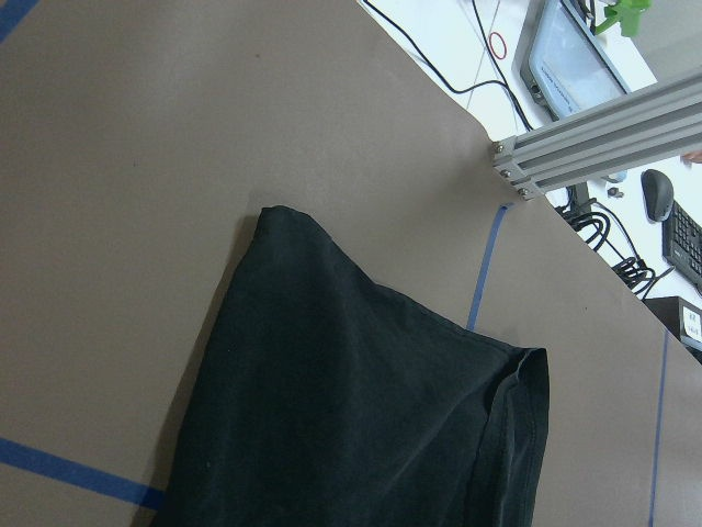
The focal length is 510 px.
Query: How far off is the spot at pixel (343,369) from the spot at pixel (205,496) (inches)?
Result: Straight line: 4.7in.
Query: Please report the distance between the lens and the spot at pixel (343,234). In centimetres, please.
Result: It's roughly 39.0cm from the lens.
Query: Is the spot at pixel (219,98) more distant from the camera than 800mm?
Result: No.
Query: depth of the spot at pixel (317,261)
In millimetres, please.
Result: I'd estimate 355mm.
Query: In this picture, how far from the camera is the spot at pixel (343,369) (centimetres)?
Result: About 36.0cm from the camera.
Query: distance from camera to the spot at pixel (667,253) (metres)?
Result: About 1.038m from the camera.
